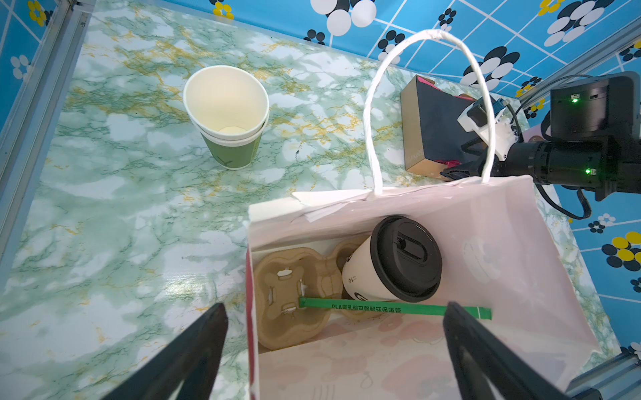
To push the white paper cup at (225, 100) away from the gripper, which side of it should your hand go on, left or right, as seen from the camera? Right.
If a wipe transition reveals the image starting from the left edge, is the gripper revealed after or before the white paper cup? After.
